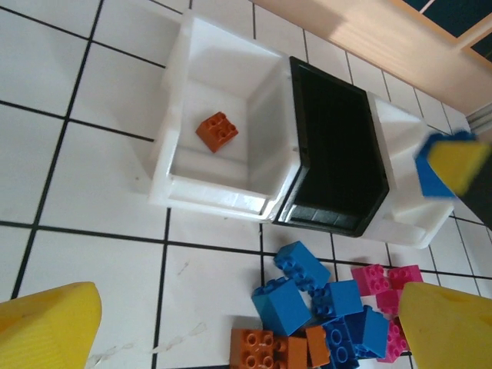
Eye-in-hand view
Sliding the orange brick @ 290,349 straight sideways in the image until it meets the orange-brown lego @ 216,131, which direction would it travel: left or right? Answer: left
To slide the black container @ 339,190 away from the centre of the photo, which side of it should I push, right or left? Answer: left
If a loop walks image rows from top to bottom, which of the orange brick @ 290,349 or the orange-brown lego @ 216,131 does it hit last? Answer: the orange brick
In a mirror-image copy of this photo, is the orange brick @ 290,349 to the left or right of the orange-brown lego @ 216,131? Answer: left
